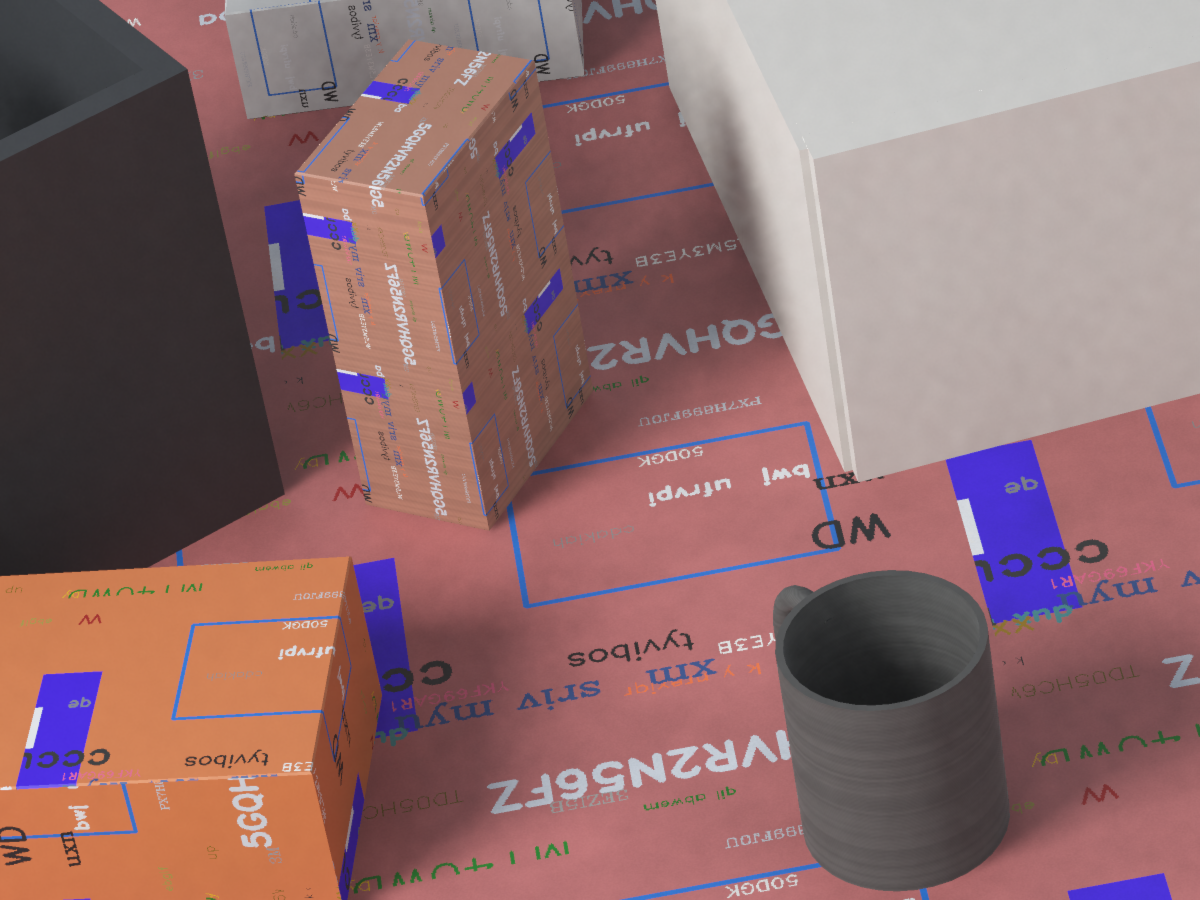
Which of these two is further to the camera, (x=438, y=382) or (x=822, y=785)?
(x=438, y=382)

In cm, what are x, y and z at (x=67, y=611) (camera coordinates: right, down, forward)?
(-21.0, 6.4, 201.7)

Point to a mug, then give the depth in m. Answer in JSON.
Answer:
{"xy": [900, 760], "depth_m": 1.894}

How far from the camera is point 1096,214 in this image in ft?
6.815

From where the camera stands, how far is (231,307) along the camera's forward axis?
6.933 ft

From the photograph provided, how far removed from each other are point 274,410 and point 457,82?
0.206 meters

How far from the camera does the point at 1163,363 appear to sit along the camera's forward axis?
6.991 ft

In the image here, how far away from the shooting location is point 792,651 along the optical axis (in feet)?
6.335

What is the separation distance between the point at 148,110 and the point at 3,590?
0.199 m

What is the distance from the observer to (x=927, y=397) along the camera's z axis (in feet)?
6.931

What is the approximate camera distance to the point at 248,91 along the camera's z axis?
7.854 ft

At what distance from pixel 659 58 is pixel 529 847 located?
536 millimetres

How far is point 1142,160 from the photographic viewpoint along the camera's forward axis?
6.780 ft

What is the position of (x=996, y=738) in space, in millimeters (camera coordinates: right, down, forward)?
(149, 108, 1926)

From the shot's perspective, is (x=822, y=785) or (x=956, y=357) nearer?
(x=822, y=785)

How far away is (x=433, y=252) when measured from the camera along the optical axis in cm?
204.9

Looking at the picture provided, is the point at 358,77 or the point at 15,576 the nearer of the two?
the point at 15,576

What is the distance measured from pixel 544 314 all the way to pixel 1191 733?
345 millimetres
